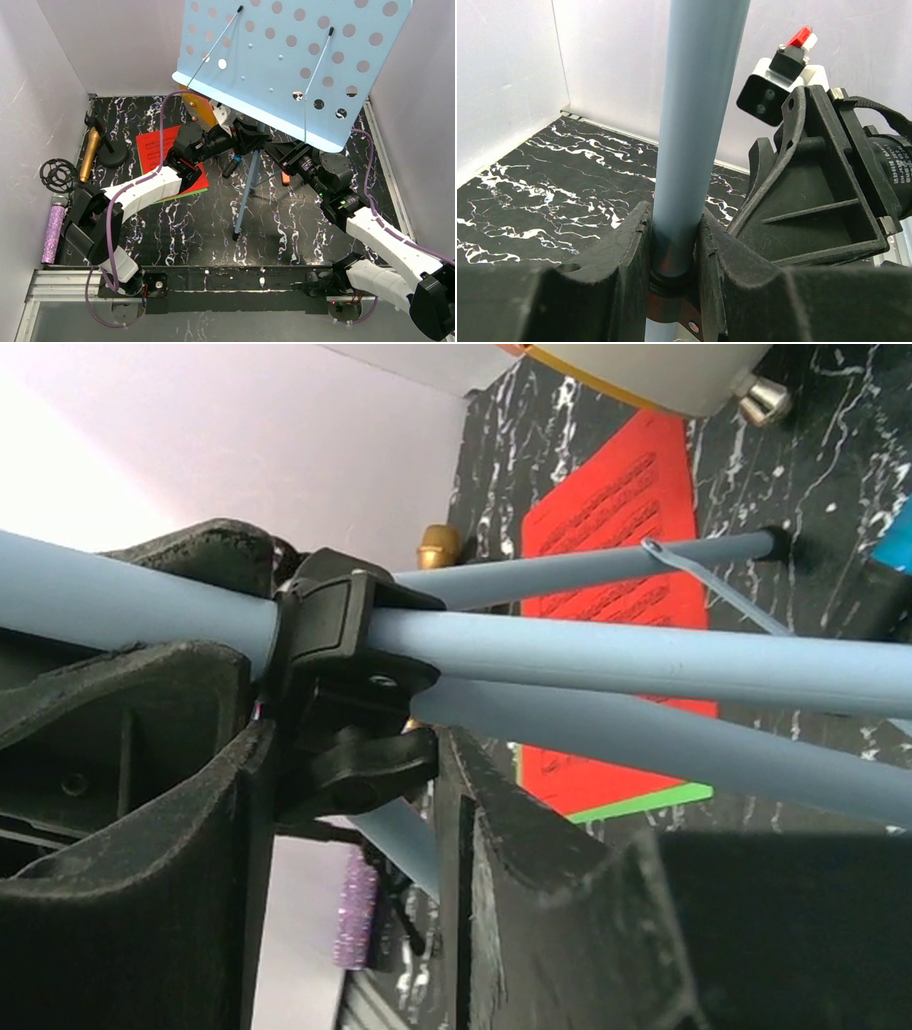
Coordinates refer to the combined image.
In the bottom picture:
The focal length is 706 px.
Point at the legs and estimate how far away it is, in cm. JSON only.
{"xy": [745, 754], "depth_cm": 18.6}
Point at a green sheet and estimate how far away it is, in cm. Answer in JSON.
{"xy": [634, 802], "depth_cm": 44.9}
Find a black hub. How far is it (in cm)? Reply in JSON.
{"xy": [338, 648], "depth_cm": 13.0}
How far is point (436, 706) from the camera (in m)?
0.157
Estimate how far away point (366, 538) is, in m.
0.881
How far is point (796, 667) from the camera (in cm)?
12.0
